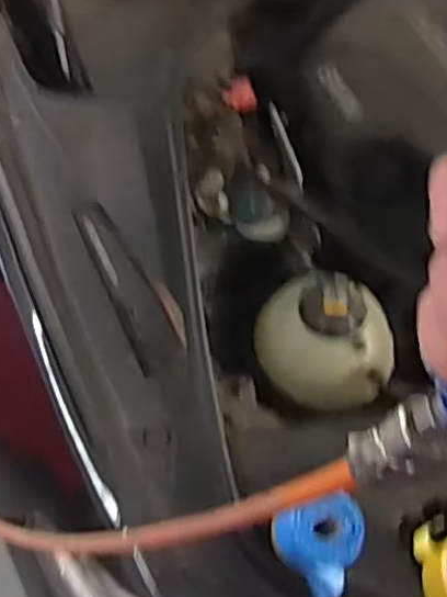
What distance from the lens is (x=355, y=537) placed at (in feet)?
2.243

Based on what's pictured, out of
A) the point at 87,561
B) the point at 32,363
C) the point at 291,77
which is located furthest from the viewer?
the point at 291,77

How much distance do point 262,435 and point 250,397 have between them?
0.047 metres

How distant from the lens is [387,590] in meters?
0.745

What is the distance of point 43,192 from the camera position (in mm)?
888

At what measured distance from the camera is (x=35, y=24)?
106.2 cm

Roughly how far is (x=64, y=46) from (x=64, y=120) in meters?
0.110

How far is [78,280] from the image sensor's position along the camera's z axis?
0.838 m

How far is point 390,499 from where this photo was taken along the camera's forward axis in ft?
2.532

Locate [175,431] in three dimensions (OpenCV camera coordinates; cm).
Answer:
(-5.2, 14.4, 77.4)

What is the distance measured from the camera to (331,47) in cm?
109.3

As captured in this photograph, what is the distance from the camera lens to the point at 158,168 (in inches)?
34.25

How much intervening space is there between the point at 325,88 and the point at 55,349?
56.2 centimetres

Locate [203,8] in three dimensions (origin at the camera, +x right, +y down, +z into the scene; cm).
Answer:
(-3.0, -42.7, 100.5)

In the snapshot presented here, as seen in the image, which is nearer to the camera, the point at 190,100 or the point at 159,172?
the point at 159,172

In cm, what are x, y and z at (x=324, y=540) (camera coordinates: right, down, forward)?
(9.6, 22.8, 68.4)

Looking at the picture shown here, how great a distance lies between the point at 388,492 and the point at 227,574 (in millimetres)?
192

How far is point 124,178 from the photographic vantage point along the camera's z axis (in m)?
0.883

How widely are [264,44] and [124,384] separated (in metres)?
0.623

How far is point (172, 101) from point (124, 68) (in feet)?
0.365

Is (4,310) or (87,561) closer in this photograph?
(87,561)

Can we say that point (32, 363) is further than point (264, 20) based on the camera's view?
No

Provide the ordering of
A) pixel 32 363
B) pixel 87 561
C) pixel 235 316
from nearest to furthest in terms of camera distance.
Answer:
pixel 87 561
pixel 32 363
pixel 235 316
